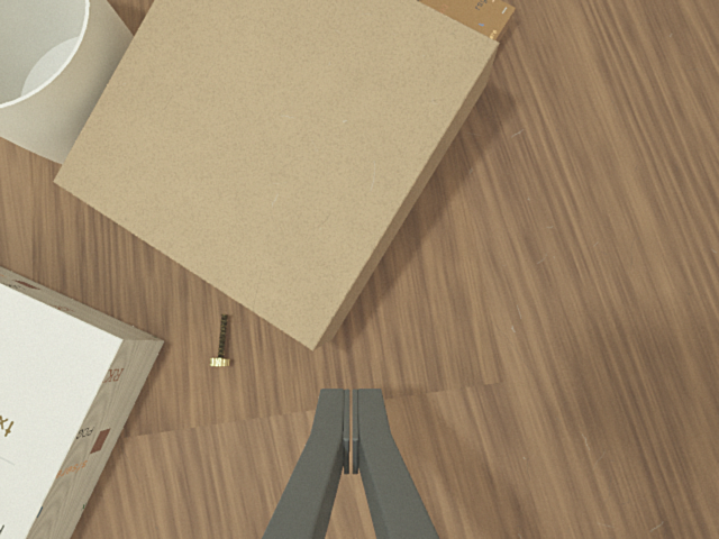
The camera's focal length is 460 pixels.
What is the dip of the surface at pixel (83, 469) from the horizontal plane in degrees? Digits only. 90
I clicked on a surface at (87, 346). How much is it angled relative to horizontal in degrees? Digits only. 0
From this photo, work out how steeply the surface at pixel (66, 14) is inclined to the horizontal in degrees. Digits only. 87
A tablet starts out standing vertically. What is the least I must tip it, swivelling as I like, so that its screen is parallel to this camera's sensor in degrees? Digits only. 80
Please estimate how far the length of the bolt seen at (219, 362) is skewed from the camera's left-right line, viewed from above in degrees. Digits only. 87
